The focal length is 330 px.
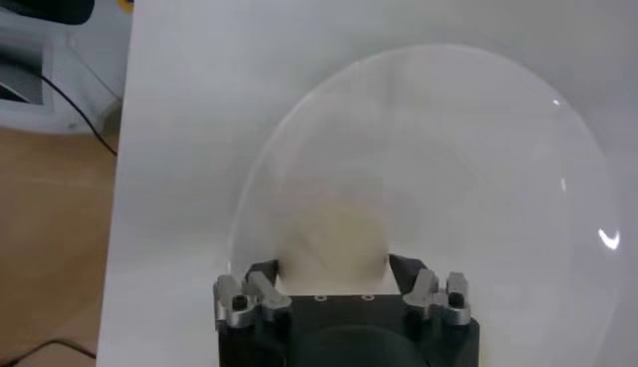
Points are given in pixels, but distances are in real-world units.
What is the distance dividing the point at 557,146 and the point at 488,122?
0.06 meters

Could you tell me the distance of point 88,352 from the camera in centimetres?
92.2

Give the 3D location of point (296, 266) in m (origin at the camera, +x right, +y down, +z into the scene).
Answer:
(-0.018, 0.055, 0.234)

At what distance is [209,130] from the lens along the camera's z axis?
0.23 meters

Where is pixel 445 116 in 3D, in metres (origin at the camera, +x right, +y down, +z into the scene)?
(0.095, -0.056, 0.251)

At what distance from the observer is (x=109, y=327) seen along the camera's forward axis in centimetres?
22.4

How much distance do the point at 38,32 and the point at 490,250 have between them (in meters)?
0.87

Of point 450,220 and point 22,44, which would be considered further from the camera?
point 22,44

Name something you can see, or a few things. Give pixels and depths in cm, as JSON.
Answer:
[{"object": "steamed baozi", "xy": [334, 240], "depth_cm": 24.1}]

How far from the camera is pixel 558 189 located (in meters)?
0.27

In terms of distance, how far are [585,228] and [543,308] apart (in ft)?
0.25

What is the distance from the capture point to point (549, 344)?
0.924 ft

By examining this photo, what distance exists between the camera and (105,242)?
3.004 ft

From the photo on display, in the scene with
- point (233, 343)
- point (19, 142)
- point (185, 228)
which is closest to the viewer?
point (233, 343)

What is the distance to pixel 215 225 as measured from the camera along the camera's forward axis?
0.767ft

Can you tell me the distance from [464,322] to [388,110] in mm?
152

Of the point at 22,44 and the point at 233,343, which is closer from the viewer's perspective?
the point at 233,343

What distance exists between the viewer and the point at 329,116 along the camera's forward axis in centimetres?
22.9
